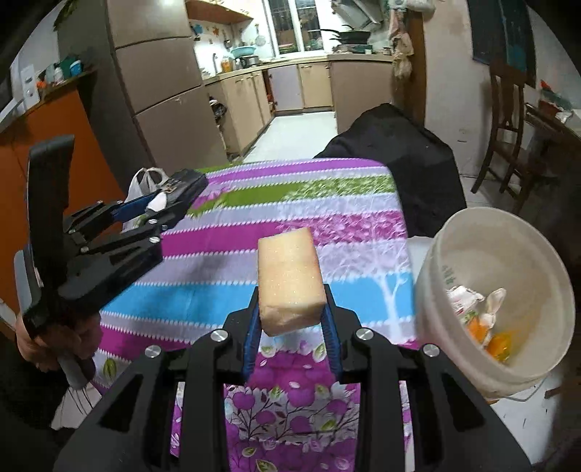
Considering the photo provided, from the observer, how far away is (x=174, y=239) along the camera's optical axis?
0.38 meters

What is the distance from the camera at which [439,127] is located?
1069mm

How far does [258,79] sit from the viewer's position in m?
2.00

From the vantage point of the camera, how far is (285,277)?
106 millimetres

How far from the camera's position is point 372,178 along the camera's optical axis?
16.20 inches

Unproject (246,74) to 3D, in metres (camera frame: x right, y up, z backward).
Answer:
(-0.456, 1.620, -1.716)

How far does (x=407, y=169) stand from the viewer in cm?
90.5

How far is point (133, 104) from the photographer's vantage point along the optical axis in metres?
0.61

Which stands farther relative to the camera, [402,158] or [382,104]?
[382,104]

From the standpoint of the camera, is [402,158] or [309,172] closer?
[309,172]

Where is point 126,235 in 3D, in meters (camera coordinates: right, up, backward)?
(-0.119, 0.002, -0.127)

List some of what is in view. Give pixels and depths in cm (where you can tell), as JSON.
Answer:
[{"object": "white bucket", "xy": [523, 374]}, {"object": "yellow sponge", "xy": [289, 276], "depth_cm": 10.6}, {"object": "wooden chair", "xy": [508, 134]}]

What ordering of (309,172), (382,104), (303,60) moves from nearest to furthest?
(309,172) → (382,104) → (303,60)

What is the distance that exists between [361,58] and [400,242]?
1.47m

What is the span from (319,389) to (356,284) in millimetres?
132

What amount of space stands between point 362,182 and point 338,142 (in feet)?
3.30

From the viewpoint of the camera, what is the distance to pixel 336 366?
69mm

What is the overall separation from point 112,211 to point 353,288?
27.5cm
